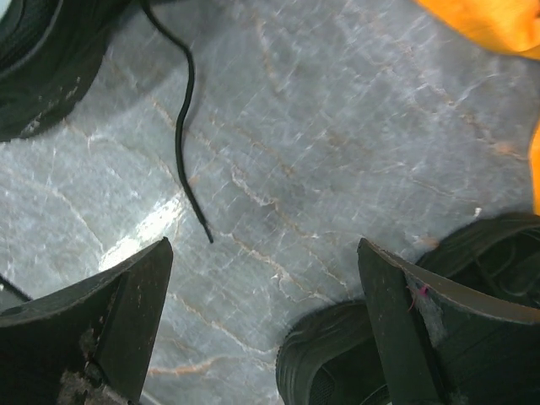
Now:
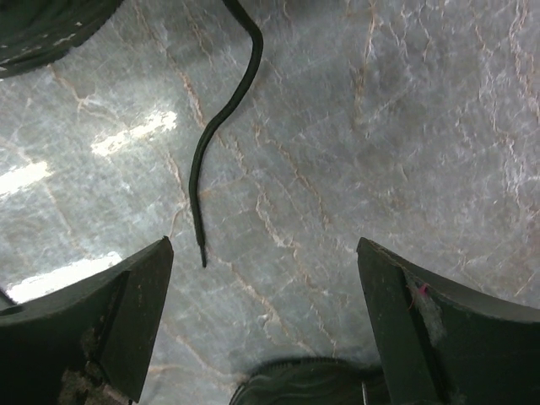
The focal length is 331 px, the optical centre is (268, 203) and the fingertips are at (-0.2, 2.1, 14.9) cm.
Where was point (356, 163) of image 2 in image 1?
[290, 119]
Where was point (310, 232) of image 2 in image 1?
[280, 185]
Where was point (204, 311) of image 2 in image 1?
[226, 288]
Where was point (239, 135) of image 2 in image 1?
[201, 127]
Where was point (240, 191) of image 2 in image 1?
[216, 169]
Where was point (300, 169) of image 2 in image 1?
[253, 137]
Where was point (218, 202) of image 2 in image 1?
[204, 184]
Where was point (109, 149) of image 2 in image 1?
[116, 168]
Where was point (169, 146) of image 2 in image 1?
[156, 151]
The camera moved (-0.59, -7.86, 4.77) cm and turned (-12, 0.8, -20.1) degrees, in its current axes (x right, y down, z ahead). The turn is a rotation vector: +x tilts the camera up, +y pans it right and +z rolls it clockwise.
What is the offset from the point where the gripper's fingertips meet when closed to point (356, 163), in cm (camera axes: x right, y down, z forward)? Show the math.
Match in image 1: (290, 119)
Lens distortion: small
Corrected for the turn = (290, 119) rotated by (12, -0.8, 20.1) degrees = (329, 55)
Shift in y = 55 - 163 = -108 px
Pixels from centre = 55 - 203 = -148 px
Depth = (focal length * move down - pixels from centre * move ahead) / shift = (331 * (-7.86) - (-148) * 4.77) / (-108) = (-2601.66 - (-705.96)) / (-108) = -1895.7 / (-108) = 17.6 cm
Right of the camera = (x - centre x) * depth / focal length = (356 - 268) * 17.6 / 331 = 4.7 cm
Down from the camera = (y - centre y) * depth / focal length = (163 - 203) * 17.6 / 331 = -2.1 cm
Offset = (right, down, depth) - fingertips = (4.7, -2.1, 17.6) - (-0.2, 2.1, 14.9) = (4.9, -4.2, 2.7) cm
Is that point where the fingertips would close? no
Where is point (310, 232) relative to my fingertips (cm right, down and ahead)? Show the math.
Match in image 1: (280, 185)
Lens distortion: small
Corrected for the turn = (280, 185) rotated by (12, -0.8, 20.1) degrees = (294, 120)
Shift in y = 120 - 232 = -112 px
Pixels from centre = 120 - 203 = -83 px
Depth = (focal length * move down - pixels from centre * move ahead) / shift = (331 * (-7.86) - (-83) * 4.77) / (-112) = (-2601.66 - (-395.91)) / (-112) = -2205.75 / (-112) = 19.7 cm
Right of the camera = (x - centre x) * depth / focal length = (310 - 268) * 19.7 / 331 = 2.5 cm
Down from the camera = (y - centre y) * depth / focal length = (232 - 203) * 19.7 / 331 = 1.7 cm
Offset = (right, down, depth) - fingertips = (2.5, 1.7, 19.7) - (-0.2, 2.1, 14.9) = (2.7, -0.4, 4.8) cm
Is that point where the fingertips would close? no
